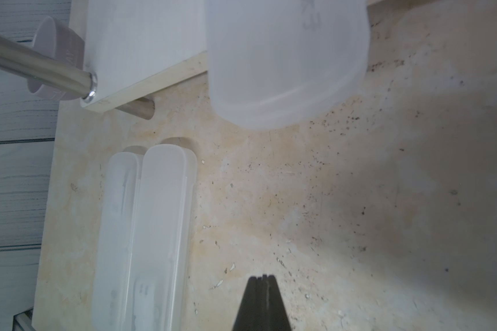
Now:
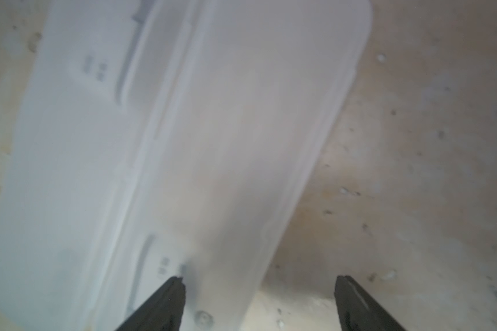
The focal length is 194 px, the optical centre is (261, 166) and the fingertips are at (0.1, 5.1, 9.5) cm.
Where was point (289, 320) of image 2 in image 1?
[199, 308]
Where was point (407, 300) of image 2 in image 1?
[243, 279]
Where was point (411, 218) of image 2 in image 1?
[231, 231]
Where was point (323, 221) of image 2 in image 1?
[201, 246]
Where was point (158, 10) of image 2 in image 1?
[128, 179]
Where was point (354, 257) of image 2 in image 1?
[216, 261]
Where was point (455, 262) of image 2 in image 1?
[256, 249]
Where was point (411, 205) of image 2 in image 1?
[230, 224]
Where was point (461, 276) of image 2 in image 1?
[261, 256]
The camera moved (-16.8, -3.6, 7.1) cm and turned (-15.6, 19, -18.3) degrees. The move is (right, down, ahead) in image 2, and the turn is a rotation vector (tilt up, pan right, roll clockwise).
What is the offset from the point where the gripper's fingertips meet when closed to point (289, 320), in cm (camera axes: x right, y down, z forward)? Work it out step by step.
Match in image 1: (199, 308)
Lens distortion: small
With the camera's turn undone = (199, 308) rotated by (15.6, -19, 18.3) degrees = (94, 222)
Shift in x = 94 - 289 = -195 px
Pixels from centre = 94 - 261 = -167 px
Depth = (focal length * move right - pixels from centre * move ahead) / shift = (194 * (-16.8) - (-167) * 7.1) / (-195) = (-3259.2 - (-1185.7)) / (-195) = -2073.5 / (-195) = 10.6 cm
Right of the camera ~ 1.5 cm
Down from the camera ~ 7.9 cm
Offset = (right, down, depth) - fingertips = (1.5, 7.9, 10.6) - (0.1, 5.1, 9.5) = (1.4, 2.8, 1.1) cm
Between the fingers? no
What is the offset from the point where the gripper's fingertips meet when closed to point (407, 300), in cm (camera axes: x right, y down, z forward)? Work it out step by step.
Match in image 1: (243, 279)
Lens distortion: small
With the camera's turn undone = (243, 279) rotated by (15.6, -19, 18.3) degrees = (152, 204)
Shift in x = 152 - 407 = -255 px
Pixels from centre = 152 - 261 = -109 px
Depth = (focal length * move right - pixels from centre * move ahead) / shift = (194 * (-16.8) - (-109) * 7.1) / (-255) = (-3259.2 - (-773.9)) / (-255) = -2485.3 / (-255) = 9.7 cm
Right of the camera ~ 7.4 cm
Down from the camera ~ 6.3 cm
Offset = (right, down, depth) - fingertips = (7.4, 6.3, 9.7) - (0.1, 5.1, 9.5) = (7.3, 1.2, 0.2) cm
Between the fingers? no
